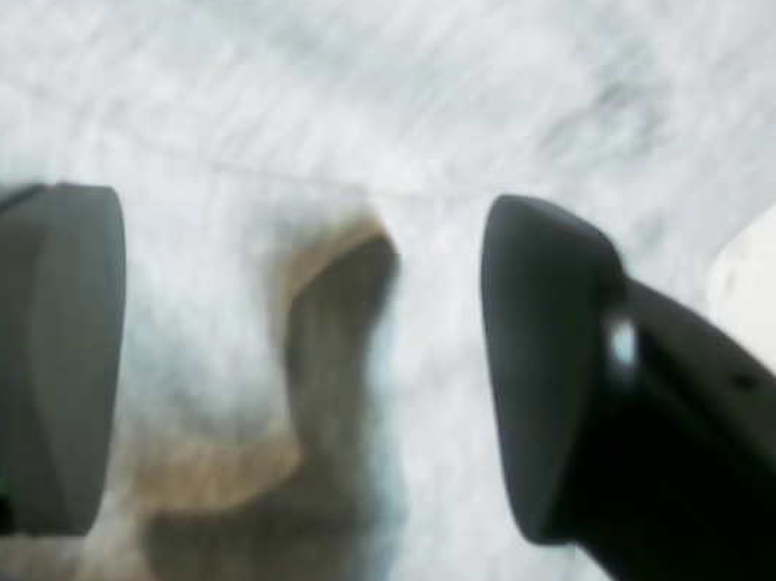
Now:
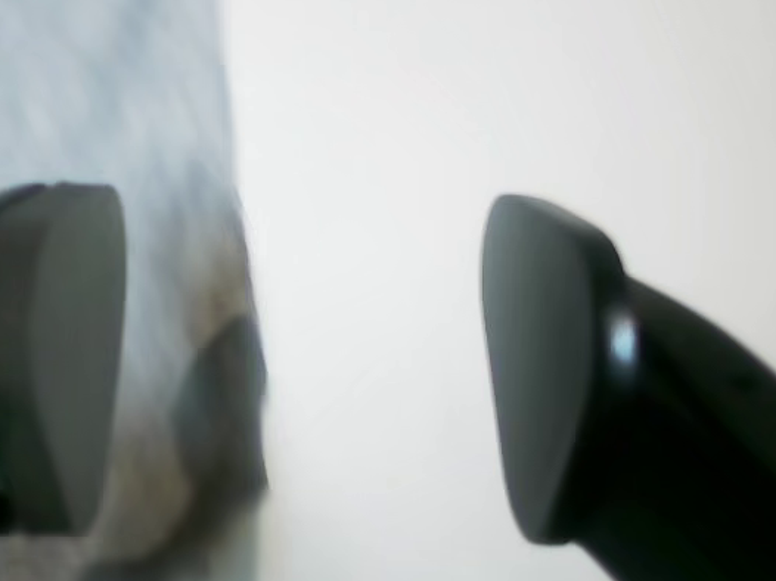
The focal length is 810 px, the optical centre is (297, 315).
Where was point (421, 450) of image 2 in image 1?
out of view
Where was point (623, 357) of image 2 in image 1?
on the gripper
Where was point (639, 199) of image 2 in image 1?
out of view
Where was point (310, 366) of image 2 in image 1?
out of view
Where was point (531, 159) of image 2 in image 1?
out of view
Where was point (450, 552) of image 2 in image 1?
out of view
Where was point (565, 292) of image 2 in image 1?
on the gripper
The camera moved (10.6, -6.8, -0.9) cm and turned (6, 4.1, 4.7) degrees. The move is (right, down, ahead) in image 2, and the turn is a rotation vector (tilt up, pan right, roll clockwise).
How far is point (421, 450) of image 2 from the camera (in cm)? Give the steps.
In image 1: out of view, so can't triangulate
Depth by eye ≈ 22.1 cm
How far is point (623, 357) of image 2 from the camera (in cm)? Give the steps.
In image 1: it moves with the camera, so can't triangulate
Depth by eye ≈ 7.8 cm
